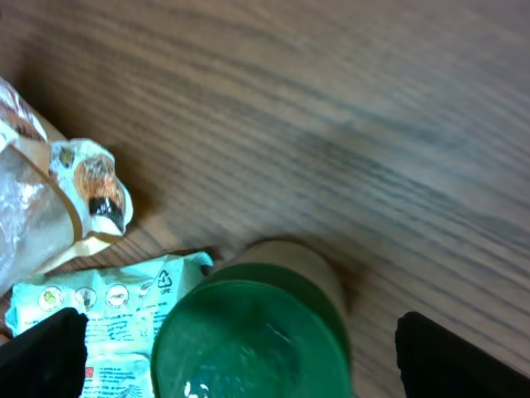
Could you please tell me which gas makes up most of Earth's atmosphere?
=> Nitrogen makes up most of Earth's atmosphere.
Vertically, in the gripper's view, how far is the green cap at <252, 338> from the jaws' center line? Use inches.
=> Down 0.4 in.
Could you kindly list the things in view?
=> Green-topped container, light blue-green packet, crumpled wrapper, wooden surface, black gripper tips
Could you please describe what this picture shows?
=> A close view from above shows a container with a shiny green top on a dark wooden surface, beside a light blue-green packet and a crumpled wrapper, with two black gripper tips at the lower edges.
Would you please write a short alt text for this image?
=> A green-topped container and some packaging on a brown wooden surface, between two black gripper tips.
